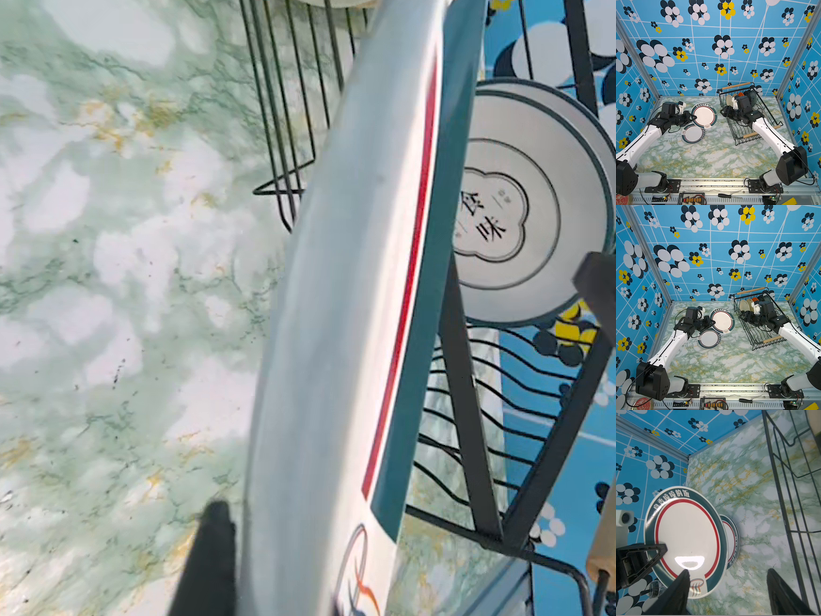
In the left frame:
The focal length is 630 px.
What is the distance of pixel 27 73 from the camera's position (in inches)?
11.06

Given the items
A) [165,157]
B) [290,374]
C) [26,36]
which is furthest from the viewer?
[165,157]

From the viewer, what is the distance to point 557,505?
863mm

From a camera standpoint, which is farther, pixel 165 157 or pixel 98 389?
pixel 165 157

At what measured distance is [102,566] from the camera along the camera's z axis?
0.344 m

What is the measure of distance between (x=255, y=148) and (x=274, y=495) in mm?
381

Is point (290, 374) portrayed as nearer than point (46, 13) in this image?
Yes

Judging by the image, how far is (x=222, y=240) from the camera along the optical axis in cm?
40.3

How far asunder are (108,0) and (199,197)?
12.3 cm

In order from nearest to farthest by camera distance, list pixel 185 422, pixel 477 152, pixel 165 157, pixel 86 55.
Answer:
pixel 86 55 < pixel 165 157 < pixel 185 422 < pixel 477 152

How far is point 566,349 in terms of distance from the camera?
81.8 cm

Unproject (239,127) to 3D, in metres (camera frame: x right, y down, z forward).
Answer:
(-0.046, -0.115, 0.411)

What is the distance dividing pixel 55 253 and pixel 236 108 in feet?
0.540

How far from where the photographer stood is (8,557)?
299mm

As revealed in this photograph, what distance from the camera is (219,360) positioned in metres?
0.408

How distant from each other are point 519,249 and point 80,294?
0.348 m

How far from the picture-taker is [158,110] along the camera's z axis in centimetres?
35.2

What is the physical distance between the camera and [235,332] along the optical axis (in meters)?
0.419

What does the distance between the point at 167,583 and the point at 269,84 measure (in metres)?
0.301

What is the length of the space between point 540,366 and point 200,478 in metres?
0.556

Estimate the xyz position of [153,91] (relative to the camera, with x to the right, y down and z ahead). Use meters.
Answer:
(-0.090, -0.119, 0.347)

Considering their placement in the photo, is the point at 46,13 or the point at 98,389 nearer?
the point at 46,13

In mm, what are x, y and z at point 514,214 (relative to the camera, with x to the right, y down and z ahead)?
(162, -73, 515)
